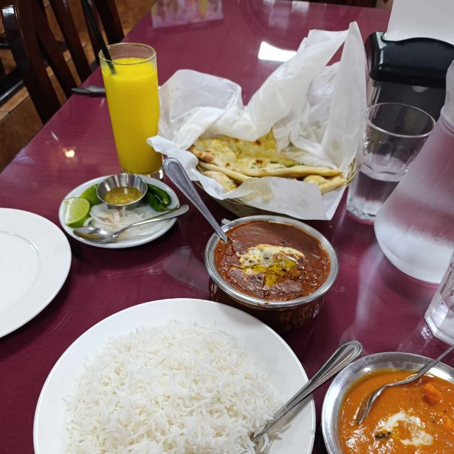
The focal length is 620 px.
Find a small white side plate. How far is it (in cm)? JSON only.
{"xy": [122, 242], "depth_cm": 71.0}
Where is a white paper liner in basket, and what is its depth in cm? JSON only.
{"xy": [280, 108], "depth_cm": 81.0}
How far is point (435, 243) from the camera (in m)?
0.664
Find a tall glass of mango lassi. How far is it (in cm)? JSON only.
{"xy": [133, 104], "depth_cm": 78.0}
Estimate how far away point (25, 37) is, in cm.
93.3
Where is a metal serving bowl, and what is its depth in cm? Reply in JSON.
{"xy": [271, 307], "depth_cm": 60.8}
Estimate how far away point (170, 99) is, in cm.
85.9
